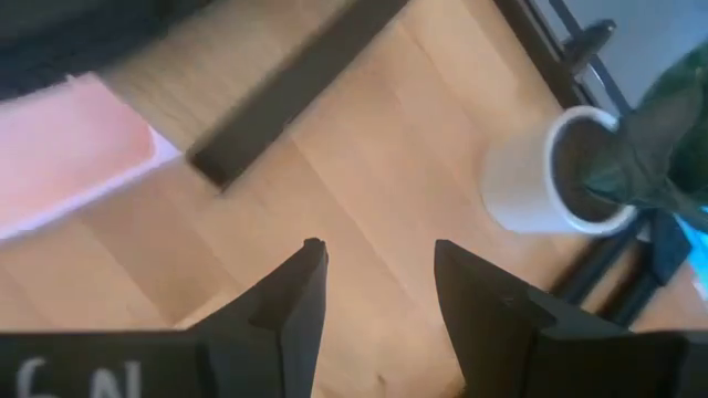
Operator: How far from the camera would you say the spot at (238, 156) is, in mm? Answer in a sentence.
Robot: The camera is separated from the spot at (238, 156) by 261 mm.
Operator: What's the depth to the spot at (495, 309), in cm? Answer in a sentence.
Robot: From the lens, the spot at (495, 309) is about 7.2 cm away.
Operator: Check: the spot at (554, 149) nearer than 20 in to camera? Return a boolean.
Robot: True
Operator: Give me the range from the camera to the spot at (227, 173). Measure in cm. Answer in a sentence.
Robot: The camera sees the spot at (227, 173) at a depth of 25.8 cm.
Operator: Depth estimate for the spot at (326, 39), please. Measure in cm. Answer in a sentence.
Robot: In camera coordinates, the spot at (326, 39) has a depth of 29.0 cm.
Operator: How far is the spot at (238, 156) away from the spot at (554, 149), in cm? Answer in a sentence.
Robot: A string stretched from the spot at (238, 156) to the spot at (554, 149) would measure 23.0 cm.
